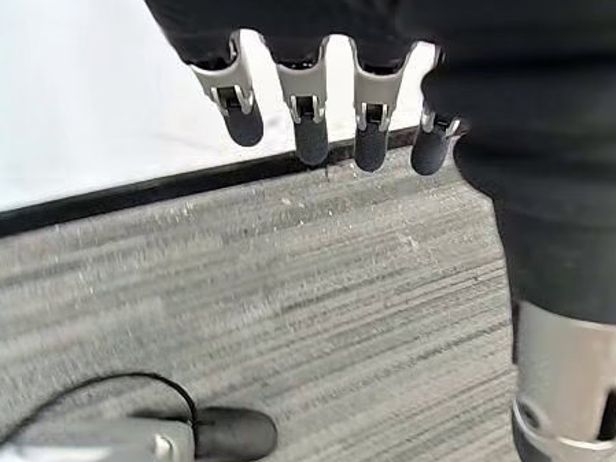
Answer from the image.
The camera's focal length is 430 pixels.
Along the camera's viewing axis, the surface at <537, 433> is 7.5 cm out.
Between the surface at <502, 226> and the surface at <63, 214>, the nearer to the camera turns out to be the surface at <502, 226>.
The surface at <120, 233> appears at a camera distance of 58.3 cm.
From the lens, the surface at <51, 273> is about 55.3 cm away.
